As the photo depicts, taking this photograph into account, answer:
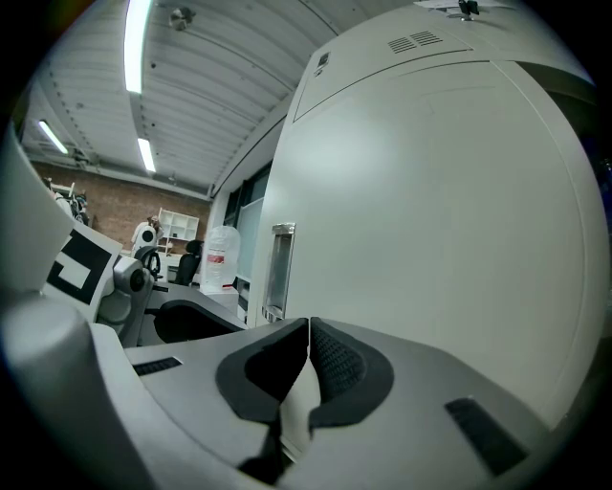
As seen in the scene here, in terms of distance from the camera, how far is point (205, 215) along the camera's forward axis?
3753mm

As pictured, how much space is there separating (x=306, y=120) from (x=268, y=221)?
0.162m

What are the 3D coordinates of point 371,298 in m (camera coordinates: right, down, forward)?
(0.039, 0.032, 0.083)

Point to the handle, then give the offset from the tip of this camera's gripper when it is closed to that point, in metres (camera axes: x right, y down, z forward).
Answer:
(277, 273), offset (-0.025, -0.025, 0.045)

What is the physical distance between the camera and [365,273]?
3.47 inches

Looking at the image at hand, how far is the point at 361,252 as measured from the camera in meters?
0.093

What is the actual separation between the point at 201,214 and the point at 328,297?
4880mm

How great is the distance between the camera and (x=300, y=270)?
0.129 meters

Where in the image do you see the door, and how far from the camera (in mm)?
(429, 191), 66 mm

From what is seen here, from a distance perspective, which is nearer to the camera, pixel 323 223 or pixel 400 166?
pixel 400 166

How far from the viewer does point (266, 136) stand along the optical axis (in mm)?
1585

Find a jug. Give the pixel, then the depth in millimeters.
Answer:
[220,258], 1063 millimeters

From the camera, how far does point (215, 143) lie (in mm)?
1944

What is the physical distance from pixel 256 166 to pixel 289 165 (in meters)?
2.569

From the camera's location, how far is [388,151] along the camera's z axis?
86mm

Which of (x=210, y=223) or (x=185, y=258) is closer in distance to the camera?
(x=185, y=258)

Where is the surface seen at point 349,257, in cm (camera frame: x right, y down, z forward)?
(2.9, 0.8, 9.8)

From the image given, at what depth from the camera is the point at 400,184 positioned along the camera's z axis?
0.080 m

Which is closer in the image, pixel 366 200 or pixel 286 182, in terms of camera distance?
pixel 366 200

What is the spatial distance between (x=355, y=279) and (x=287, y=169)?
0.160 metres

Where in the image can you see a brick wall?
[96,206]
